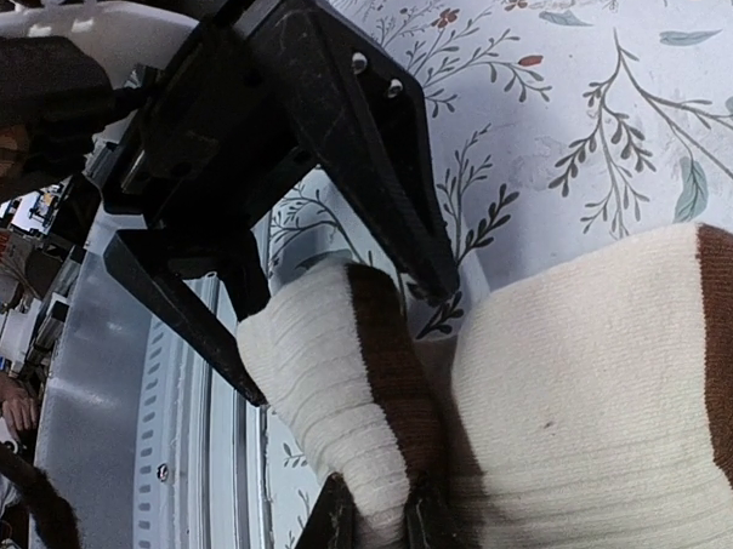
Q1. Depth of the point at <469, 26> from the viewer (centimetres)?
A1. About 18.7 centimetres from the camera.

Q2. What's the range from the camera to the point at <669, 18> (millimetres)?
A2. Approximately 112 millimetres.

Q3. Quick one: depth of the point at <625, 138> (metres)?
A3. Somewhere near 0.110 metres.

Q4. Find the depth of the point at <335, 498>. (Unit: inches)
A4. Roughly 3.0 inches from the viewpoint.

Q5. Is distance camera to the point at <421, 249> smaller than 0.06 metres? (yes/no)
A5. No

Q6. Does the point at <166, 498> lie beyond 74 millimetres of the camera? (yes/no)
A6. Yes

